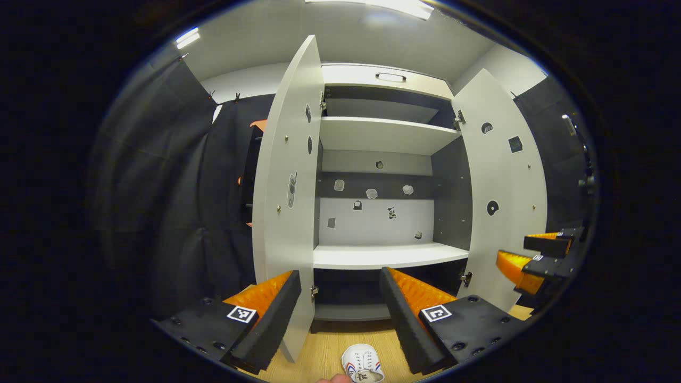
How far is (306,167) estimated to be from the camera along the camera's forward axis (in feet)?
1.016

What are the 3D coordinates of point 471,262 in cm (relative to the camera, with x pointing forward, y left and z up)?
(34.4, -38.1, -22.5)

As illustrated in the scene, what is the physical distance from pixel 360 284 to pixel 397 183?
1.592 ft

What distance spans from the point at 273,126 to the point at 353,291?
63.7 centimetres

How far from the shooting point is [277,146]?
0.559 ft

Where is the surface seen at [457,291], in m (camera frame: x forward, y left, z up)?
(0.371, -0.387, -0.364)

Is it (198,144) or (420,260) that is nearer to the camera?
(420,260)

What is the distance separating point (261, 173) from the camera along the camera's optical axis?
0.492 ft

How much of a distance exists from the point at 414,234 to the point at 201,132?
127.2 cm

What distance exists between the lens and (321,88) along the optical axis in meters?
0.433

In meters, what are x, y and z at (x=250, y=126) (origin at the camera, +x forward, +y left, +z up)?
(0.884, 0.560, 0.477)

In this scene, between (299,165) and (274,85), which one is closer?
(299,165)

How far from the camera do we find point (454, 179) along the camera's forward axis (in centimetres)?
49.6

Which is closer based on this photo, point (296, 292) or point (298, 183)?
point (296, 292)

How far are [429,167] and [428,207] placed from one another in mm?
187

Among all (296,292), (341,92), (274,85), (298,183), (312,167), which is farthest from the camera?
(274,85)

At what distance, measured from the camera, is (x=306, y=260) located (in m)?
0.302

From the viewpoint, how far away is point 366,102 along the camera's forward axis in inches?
23.04

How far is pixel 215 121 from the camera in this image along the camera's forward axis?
77.8 cm

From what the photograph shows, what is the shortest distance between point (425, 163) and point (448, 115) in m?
0.257

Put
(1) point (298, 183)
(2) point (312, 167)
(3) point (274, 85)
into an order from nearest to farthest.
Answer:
(1) point (298, 183) < (2) point (312, 167) < (3) point (274, 85)

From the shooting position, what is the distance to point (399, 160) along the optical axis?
643 mm

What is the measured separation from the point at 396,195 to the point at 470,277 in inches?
17.35
